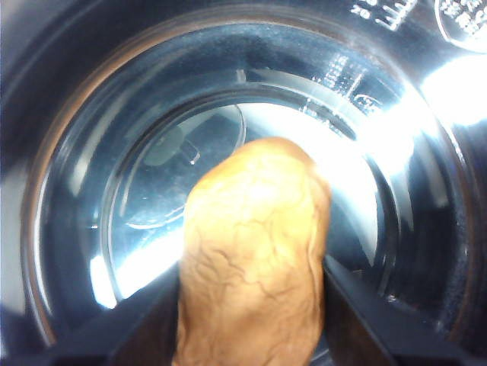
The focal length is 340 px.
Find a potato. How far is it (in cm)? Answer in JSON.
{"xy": [255, 260], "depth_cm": 9.2}
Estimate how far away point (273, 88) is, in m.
0.16
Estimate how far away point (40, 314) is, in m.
0.14
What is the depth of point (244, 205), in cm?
9.6
